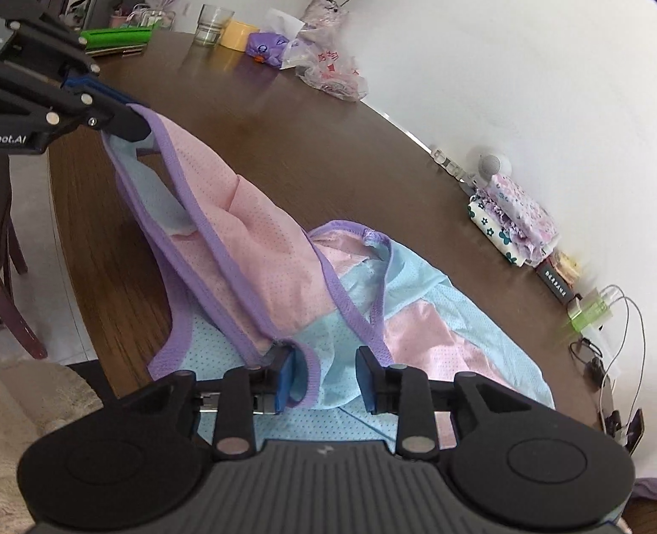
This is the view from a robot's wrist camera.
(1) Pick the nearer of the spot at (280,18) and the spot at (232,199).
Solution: the spot at (232,199)
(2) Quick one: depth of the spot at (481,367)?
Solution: 25.1 cm
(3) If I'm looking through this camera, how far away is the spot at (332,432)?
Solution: 15.4 cm
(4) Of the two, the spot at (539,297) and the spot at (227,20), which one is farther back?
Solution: the spot at (227,20)
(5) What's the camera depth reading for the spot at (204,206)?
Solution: 16.3 cm
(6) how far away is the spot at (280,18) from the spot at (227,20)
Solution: 14.1 cm
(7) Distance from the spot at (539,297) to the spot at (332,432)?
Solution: 50.0 cm
